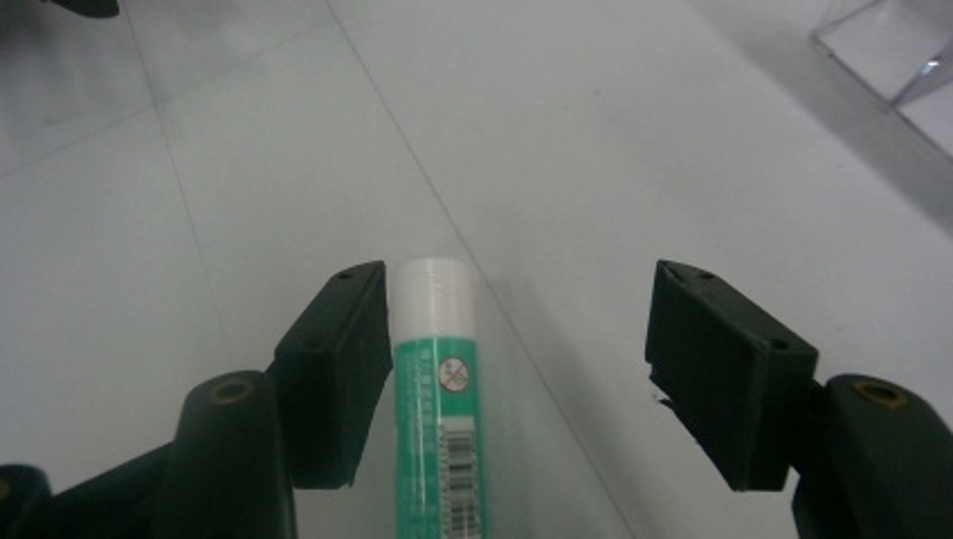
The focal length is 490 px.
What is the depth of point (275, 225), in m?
0.191
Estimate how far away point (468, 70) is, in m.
0.207
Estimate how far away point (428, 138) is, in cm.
19.7
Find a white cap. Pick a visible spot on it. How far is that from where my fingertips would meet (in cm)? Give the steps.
Where the fingertips would meet: at (514, 297), depth: about 11.2 cm
White cap: at (432, 288), depth: about 14.5 cm
Forward = object depth - fingertip depth = 14.5 - 11.2 = 3.3 cm
Right of the fingertips: about -2.2 cm
Down from the fingertips: about -0.1 cm
Total distance = sqrt(forward^2 + right^2 + down^2) = sqrt(3.3^2 + (-2.2)^2 + (-0.1)^2) = 4.0 cm
